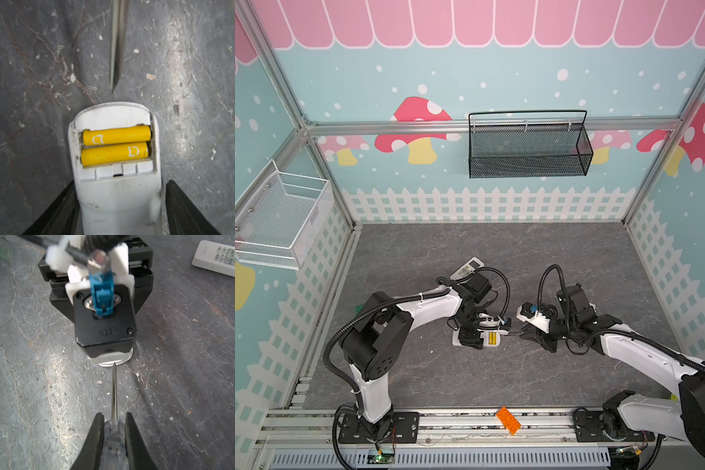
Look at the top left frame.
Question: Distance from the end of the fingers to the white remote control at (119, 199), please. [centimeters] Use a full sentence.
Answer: The distance from the fingertips to the white remote control at (119, 199) is 1.1 cm.

